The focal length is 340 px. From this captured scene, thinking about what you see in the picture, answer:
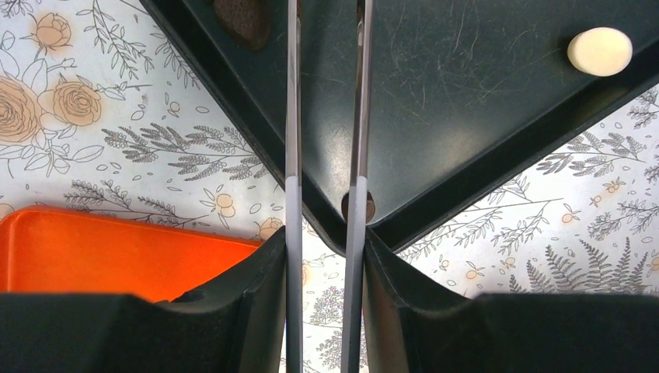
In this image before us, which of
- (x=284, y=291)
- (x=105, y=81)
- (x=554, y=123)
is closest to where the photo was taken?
(x=284, y=291)

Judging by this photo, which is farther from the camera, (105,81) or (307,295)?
(307,295)

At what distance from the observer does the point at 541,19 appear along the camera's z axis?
216 mm

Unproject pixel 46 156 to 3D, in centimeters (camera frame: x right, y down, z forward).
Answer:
(-17.8, -2.1, 20.6)

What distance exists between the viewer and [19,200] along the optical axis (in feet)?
0.695

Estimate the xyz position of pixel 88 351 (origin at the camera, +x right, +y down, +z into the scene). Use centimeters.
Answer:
(-2.2, 1.5, 3.1)

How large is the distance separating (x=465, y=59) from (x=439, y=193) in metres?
0.091

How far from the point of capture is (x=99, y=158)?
0.210 meters

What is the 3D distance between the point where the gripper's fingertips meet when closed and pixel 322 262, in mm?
108

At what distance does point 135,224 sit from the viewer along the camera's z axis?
0.720 ft

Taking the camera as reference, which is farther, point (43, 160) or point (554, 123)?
point (554, 123)

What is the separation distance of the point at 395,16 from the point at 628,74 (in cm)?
16.4

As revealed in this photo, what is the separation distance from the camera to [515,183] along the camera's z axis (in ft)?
0.825

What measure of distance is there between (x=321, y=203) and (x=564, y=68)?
192 millimetres

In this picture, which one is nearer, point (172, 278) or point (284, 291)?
point (284, 291)

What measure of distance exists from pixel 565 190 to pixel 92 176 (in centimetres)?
34.0

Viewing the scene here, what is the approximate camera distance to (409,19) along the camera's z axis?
0.207 metres

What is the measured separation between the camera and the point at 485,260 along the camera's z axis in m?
0.269

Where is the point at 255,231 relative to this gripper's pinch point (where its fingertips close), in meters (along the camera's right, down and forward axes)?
(-0.052, 0.011, 0.088)

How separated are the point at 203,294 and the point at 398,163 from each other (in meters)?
0.180

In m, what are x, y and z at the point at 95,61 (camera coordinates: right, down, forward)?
(-0.138, -0.076, 0.194)

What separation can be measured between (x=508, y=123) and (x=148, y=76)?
23.9 centimetres

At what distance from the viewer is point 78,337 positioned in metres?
0.031

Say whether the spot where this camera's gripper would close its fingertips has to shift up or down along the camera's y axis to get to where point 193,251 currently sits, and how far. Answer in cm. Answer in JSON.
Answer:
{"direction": "down", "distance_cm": 2.4}

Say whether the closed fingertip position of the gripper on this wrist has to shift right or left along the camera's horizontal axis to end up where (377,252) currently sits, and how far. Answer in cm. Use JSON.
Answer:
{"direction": "right", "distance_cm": 1.7}

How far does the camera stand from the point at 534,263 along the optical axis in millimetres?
276

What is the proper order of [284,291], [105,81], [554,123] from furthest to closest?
1. [554,123]
2. [105,81]
3. [284,291]
